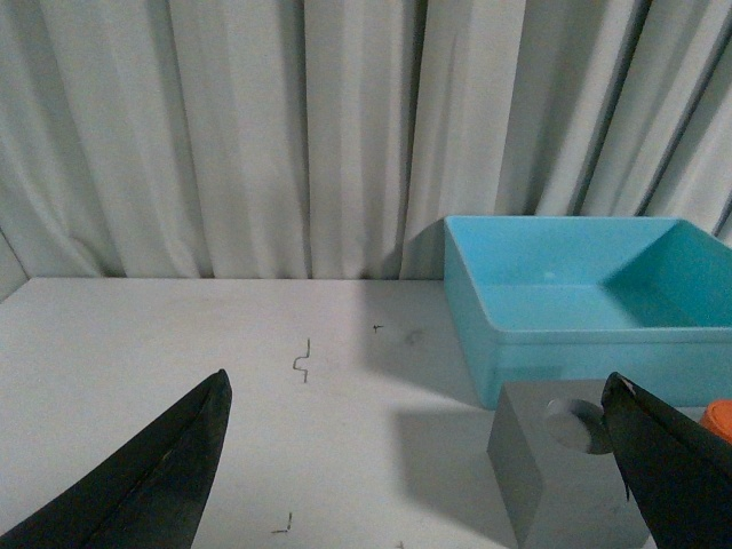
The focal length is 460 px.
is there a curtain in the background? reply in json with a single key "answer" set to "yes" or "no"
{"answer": "yes"}
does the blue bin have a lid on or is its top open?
its top is open, with no lid on it.
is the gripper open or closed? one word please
open
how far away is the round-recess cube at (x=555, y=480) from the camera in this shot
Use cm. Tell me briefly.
Somewhere near 28.1 centimetres.
